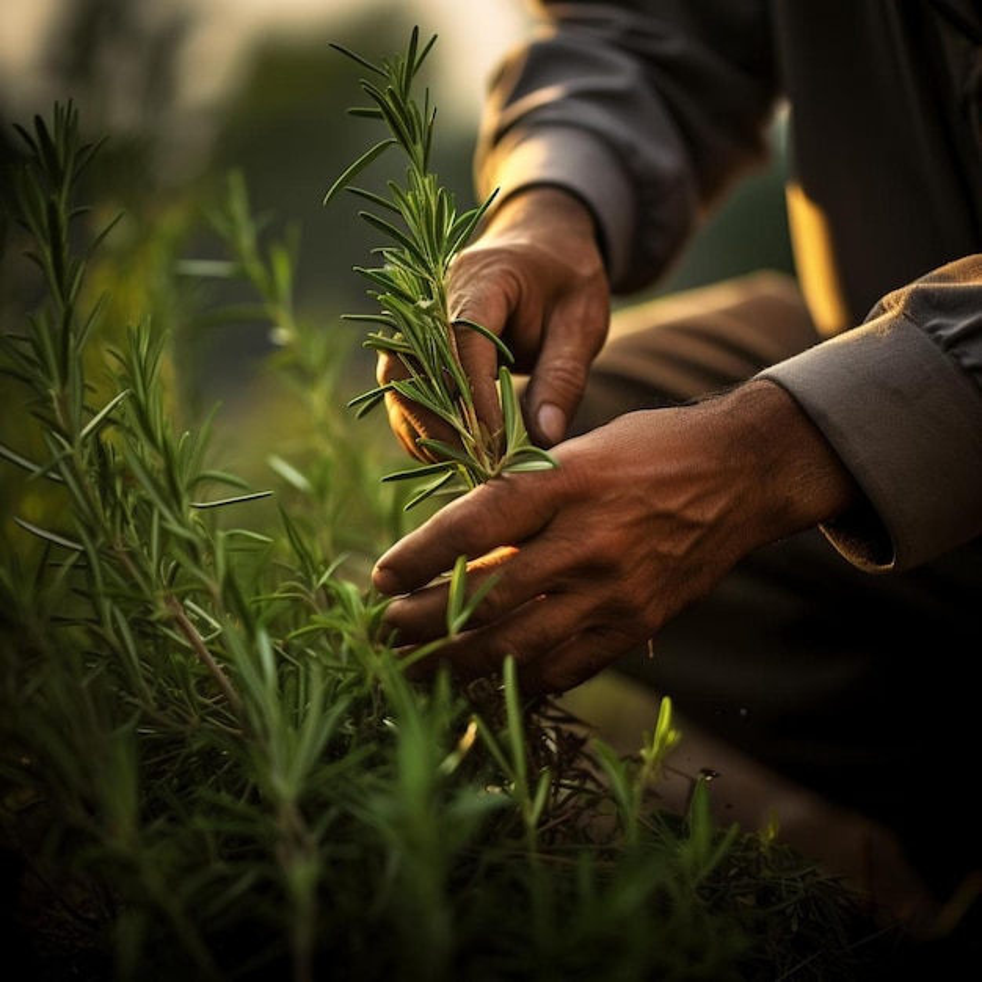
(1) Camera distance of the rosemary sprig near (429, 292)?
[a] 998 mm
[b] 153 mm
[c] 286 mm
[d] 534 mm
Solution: d
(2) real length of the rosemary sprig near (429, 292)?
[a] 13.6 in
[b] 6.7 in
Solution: b
